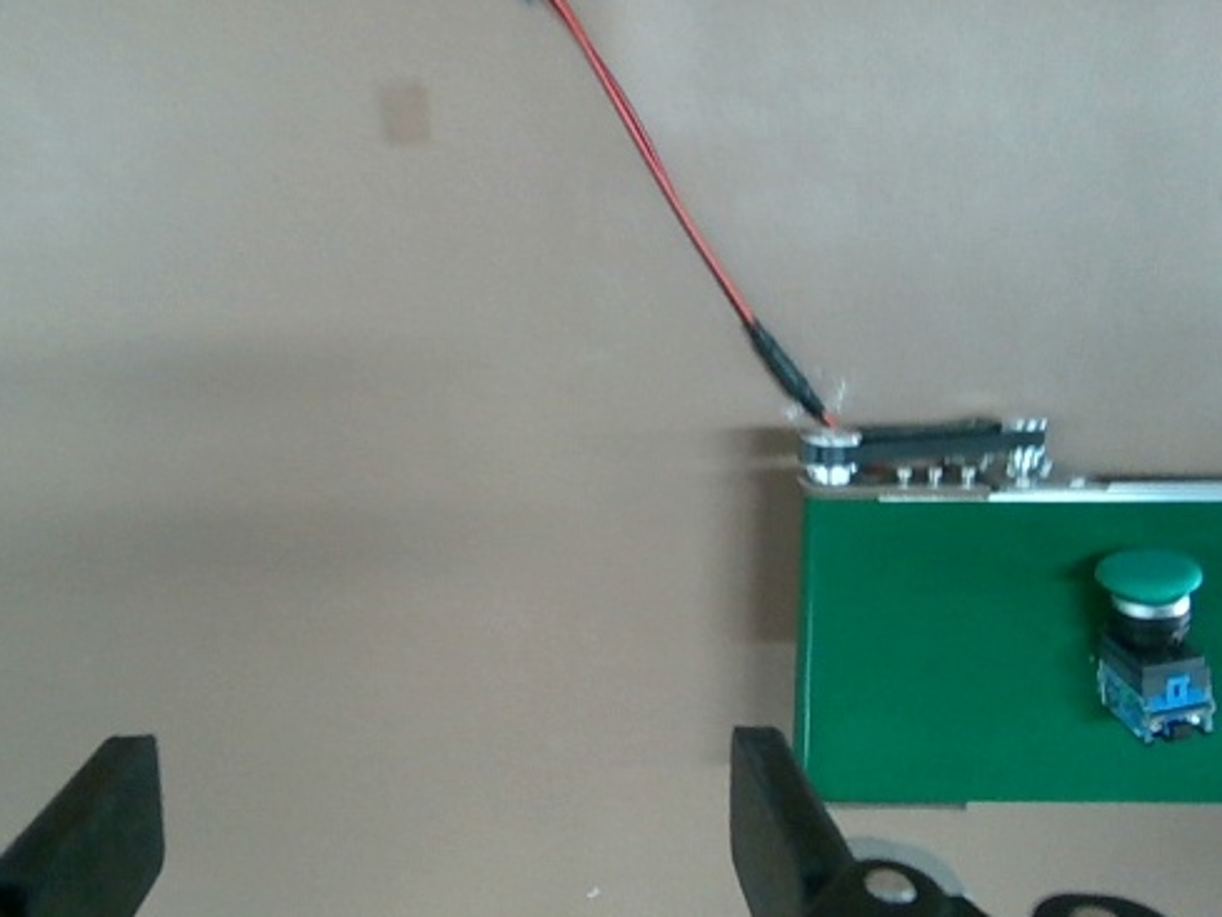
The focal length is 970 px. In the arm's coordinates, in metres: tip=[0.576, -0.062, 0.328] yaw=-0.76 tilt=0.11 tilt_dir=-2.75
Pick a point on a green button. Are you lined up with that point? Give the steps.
Green button: at (1140, 575)
Going straight down, the gripper lands at: (521, 386)
Offset right in the picture ≈ 0.275 m
Offset up in the picture ≈ -0.075 m
Picture right, in the arm's axes = (cos(yaw), sin(yaw)) = (cos(-0.76), sin(-0.76)) = (0.725, -0.689)
Picture up, in the arm's axes = (-sin(yaw), cos(yaw)) = (0.689, 0.725)
Move = offset right × picture right + offset up × picture up = 0.275 × (0.725, -0.689) + (-0.075) × (0.689, 0.725) = (0.148, -0.244) m
Target = tip + move = (0.576, -0.062) + (0.148, -0.244) = (0.724, -0.306) m
Distance to move = √(0.148² + (-0.244)²) = 0.285 m
Lined up (within 0.02 m)? 0.285 ≥ 0.02, so no
